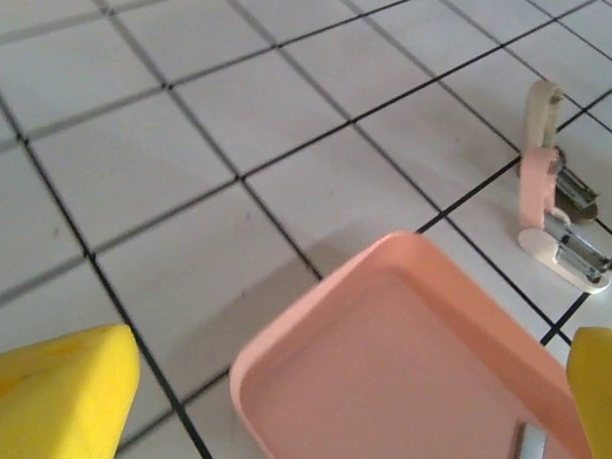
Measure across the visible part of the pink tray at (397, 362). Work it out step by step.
Actual span ~ 14.5 cm
Edges: (247, 346), (540, 346)
Apparent span = 540 - 247 = 293 px
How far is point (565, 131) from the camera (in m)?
0.400
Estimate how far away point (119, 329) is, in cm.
8.9
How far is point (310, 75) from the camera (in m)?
0.382
